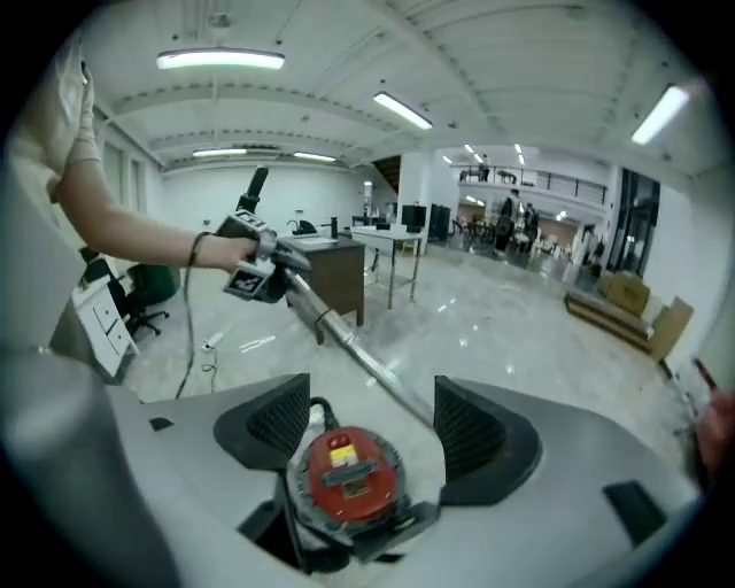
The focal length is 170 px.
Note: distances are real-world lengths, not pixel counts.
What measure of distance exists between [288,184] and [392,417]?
5858 millimetres

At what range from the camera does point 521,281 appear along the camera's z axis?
2707 millimetres

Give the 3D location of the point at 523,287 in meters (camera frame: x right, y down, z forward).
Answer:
(2.897, -0.108, 2.615)

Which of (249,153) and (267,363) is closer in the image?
(267,363)

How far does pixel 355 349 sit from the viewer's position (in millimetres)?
256

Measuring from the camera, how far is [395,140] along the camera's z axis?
3380mm

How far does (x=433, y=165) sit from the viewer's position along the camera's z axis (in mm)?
3585

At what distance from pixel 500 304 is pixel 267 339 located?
2728 mm

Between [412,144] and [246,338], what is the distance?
197.70 inches

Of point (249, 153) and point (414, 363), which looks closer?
point (414, 363)

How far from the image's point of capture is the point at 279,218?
4575mm

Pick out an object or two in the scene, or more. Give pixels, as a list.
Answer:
- red vacuum cleaner [346,481]

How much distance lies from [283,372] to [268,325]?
63.3 centimetres

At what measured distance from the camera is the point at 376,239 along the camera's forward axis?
67.60 inches

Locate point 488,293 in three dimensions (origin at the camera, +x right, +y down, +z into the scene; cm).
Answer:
(183.3, 0.0, 233.6)

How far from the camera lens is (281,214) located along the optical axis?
457.2cm

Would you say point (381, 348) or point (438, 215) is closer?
point (381, 348)

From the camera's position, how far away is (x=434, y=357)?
123.3 cm
